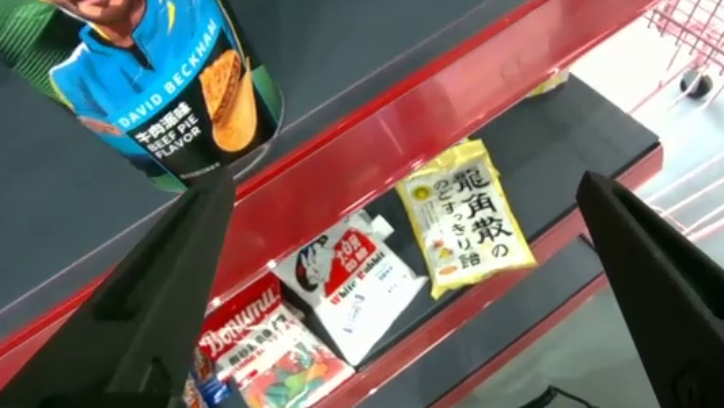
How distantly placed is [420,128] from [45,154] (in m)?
0.175

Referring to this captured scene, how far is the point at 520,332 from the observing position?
897 millimetres

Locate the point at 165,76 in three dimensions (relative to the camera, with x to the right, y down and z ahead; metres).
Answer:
(-0.060, -0.039, 0.137)

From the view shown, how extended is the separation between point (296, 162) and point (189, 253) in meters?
0.093

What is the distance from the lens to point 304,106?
18.4 cm

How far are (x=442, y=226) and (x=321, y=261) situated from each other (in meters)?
0.161

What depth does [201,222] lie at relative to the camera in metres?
0.105

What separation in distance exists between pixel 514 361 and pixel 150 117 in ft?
3.265

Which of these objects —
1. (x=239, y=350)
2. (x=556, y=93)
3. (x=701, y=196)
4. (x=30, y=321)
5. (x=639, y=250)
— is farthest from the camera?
(x=701, y=196)

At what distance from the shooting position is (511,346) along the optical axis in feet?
2.941

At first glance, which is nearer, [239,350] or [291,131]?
[291,131]

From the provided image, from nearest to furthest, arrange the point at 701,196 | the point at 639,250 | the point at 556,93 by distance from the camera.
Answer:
the point at 639,250 → the point at 556,93 → the point at 701,196

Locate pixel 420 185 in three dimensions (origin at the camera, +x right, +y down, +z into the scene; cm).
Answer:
(8.1, -2.4, 61.0)

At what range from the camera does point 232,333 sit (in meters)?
0.545

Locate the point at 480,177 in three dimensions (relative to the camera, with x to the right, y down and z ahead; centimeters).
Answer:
(16.0, -3.5, 59.6)

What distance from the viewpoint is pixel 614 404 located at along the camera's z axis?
2.994 ft

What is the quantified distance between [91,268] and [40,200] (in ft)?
0.155

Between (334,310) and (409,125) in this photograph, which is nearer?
(409,125)

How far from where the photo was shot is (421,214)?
0.587 m

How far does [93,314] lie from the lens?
0.080 m

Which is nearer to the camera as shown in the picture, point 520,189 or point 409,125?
point 409,125

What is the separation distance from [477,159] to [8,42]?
0.554m

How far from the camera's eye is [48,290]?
176 millimetres
